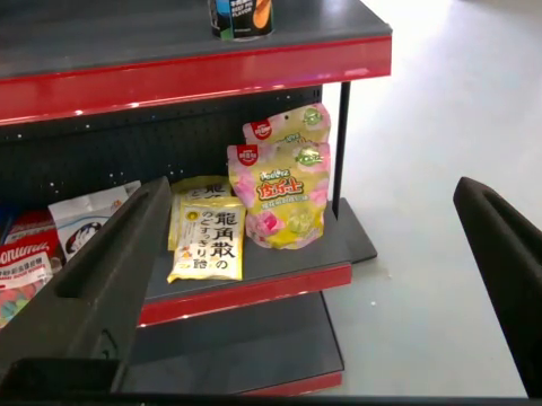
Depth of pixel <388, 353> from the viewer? 108.3 cm
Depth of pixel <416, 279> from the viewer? 125.1 cm
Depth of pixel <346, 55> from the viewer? 37.6 cm
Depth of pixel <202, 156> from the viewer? 81.0 cm
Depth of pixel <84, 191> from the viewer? 82.1 cm
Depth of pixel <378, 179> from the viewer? 158.8 cm
